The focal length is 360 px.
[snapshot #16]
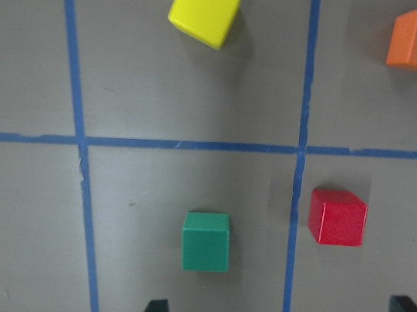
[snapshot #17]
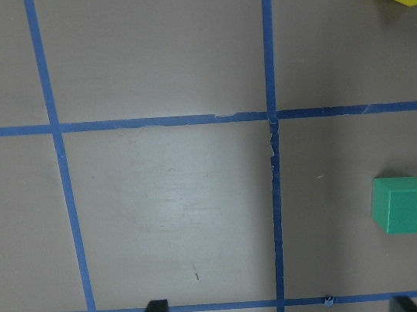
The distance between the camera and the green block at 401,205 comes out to 37 centimeters.
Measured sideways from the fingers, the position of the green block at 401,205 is 14 centimeters right.
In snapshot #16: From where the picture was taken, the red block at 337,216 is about 41 centimeters away.
